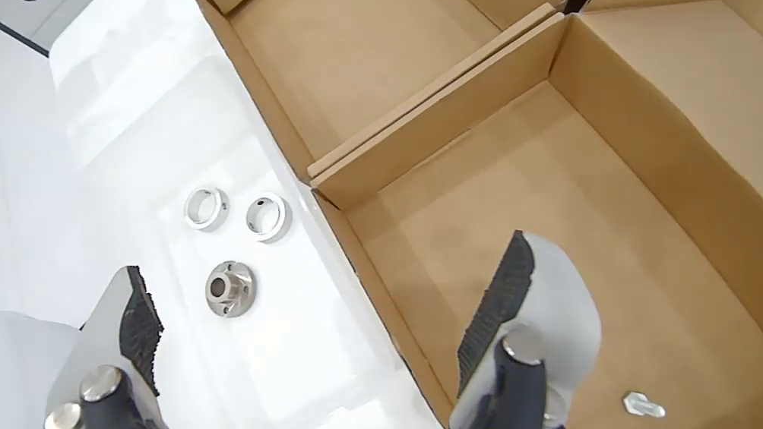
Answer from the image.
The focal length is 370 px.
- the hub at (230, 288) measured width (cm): 4.8
